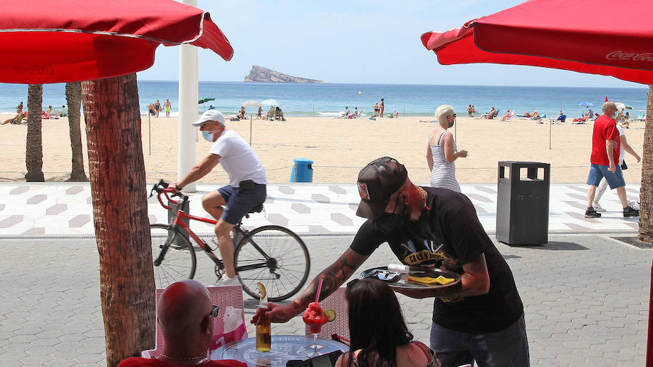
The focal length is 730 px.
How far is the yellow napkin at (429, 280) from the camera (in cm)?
331.8
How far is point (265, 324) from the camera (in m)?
3.602
